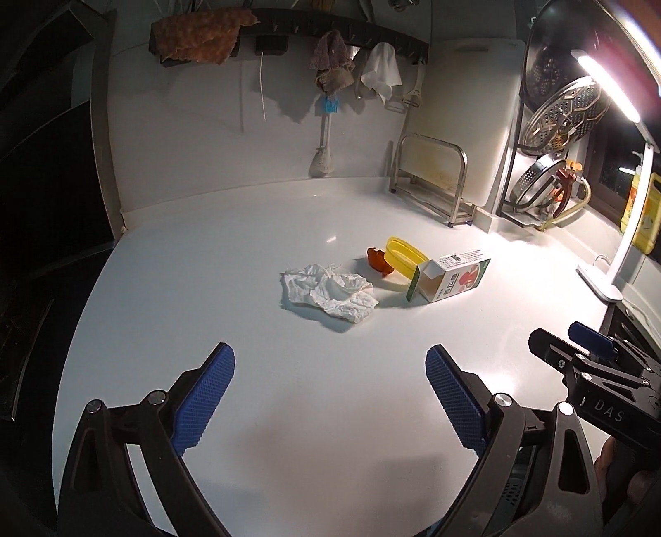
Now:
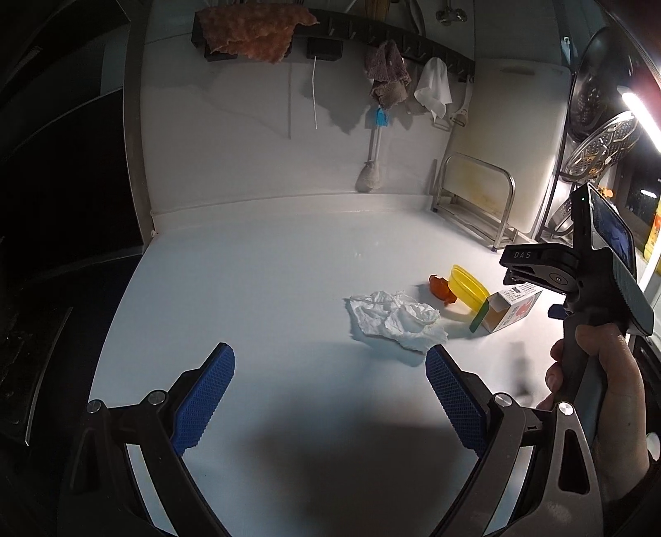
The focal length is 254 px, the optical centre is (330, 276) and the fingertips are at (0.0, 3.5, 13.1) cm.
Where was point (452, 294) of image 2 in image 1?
[388, 264]
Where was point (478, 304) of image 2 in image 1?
[412, 272]
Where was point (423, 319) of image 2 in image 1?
[349, 287]
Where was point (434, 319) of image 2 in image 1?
[360, 286]
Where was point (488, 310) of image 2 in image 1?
[419, 277]
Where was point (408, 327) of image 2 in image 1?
[334, 296]
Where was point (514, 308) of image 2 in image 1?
[453, 275]
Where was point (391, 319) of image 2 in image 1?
[318, 288]
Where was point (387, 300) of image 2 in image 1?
[319, 272]
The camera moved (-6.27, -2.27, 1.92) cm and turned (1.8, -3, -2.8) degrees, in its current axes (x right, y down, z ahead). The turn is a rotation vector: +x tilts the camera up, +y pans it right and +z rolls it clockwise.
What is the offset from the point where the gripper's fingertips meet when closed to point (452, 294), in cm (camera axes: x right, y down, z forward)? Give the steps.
In image 1: (388, 264)
Lens distortion: too large to triangulate
Depth ≈ 29.3 cm
Right of the camera ≈ 15.4 cm
Down from the camera ≈ 2.2 cm
From the fingertips = (right, down, depth) - fingertips = (15.4, 2.2, 29.3) - (0.0, 3.5, 13.1) = (15.4, -1.3, 16.2) cm
Would the fingertips close on that exact spot? no
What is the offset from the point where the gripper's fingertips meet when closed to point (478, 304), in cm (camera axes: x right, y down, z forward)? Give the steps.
In image 1: (412, 272)
Lens distortion: too large to triangulate
Depth ≈ 26.2 cm
Right of the camera ≈ 17.5 cm
Down from the camera ≈ 3.2 cm
From the fingertips = (right, down, depth) - fingertips = (17.5, 3.2, 26.2) - (0.0, 3.5, 13.1) = (17.5, -0.3, 13.1) cm
Would the fingertips close on that exact spot? no
